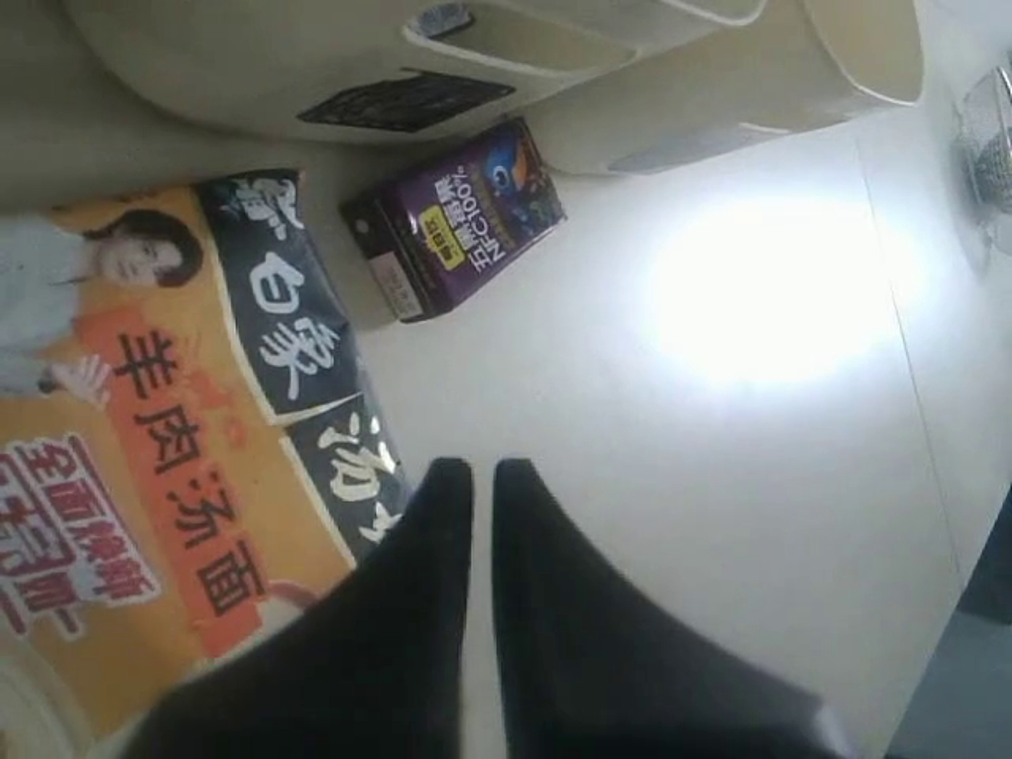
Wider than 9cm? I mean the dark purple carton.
No.

